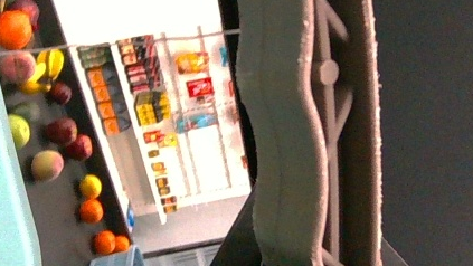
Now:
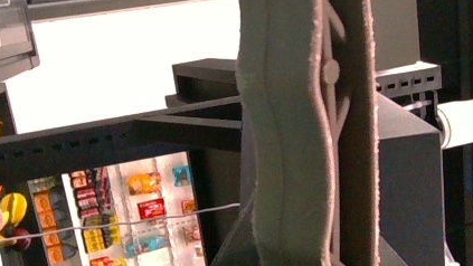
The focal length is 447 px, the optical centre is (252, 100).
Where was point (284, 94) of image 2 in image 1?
moved
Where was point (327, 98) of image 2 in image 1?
moved
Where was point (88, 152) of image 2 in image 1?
out of view
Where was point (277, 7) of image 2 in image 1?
moved
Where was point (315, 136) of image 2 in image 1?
moved
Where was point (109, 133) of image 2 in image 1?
out of view
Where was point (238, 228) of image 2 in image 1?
on the gripper
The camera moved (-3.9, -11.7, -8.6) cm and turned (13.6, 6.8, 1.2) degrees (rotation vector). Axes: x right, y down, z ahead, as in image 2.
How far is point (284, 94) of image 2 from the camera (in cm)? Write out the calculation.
Same point in image 1: it moved, so can't triangulate
Estimated depth ≈ 6.5 cm
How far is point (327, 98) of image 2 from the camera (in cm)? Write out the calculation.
Same point in image 1: it moved, so can't triangulate
Estimated depth ≈ 6.7 cm
